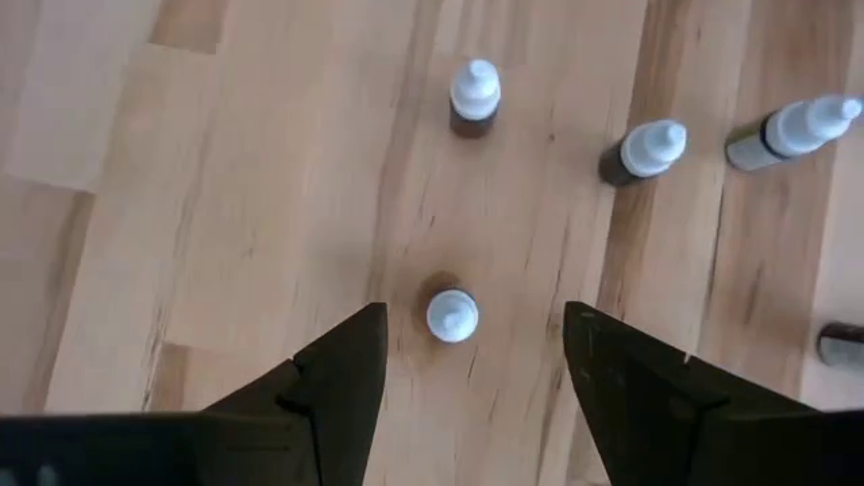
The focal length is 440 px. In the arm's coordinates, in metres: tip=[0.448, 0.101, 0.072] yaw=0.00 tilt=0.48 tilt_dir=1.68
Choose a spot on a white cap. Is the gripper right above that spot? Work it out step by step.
White cap: pixel (451, 312)
Spot straight below the gripper: (478, 314)
Gap right in the image: about -0.009 m
Gap up in the image: about 0.001 m
Image right, in the arm's axes = (cos(yaw), sin(yaw)) = (cos(0.00), sin(0.00)) = (1.000, 0.000)
Image up, in the arm's axes = (-sin(yaw), cos(yaw)) = (0.000, 1.000)
Move = gap right * image right + gap up * image up = -0.009 * (1.000, 0.000) + 0.001 * (0.000, 1.000) = (-0.009, 0.001) m
New position = tip + move = (0.448, 0.101) + (-0.009, 0.001) = (0.439, 0.102) m
Distance to move = sqrt((-0.009)^2 + 0.001^2) = 0.009 m
Lined up (within 0.02 m)? 0.009 < 0.02, so yes
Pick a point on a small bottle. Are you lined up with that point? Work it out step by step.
Small bottle: pixel (807, 122)
Spot straight below the gripper: (478, 314)
Gap right in the image: about 0.113 m
Gap up in the image: about 0.066 m
Image right, in the arm's axes = (cos(yaw), sin(yaw)) = (cos(0.00), sin(0.00)) = (1.000, 0.000)
Image up, in the arm's axes = (-sin(yaw), cos(yaw)) = (0.000, 1.000)
Move = gap right * image right + gap up * image up = 0.113 * (1.000, 0.000) + 0.066 * (0.000, 1.000) = (0.113, 0.066) m
New position = tip + move = (0.448, 0.101) + (0.113, 0.066) = (0.561, 0.167) m
Distance to move = sqrt(0.113^2 + 0.066^2) = 0.131 m
Lined up (within 0.02 m)? 0.131 >= 0.02, so no
